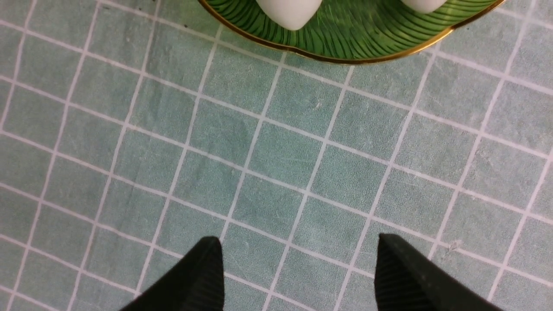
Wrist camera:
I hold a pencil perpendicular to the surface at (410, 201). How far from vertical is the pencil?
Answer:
approx. 0°
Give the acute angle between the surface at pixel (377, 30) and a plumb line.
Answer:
approx. 59°
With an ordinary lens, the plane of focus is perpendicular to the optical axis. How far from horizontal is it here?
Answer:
approx. 8°
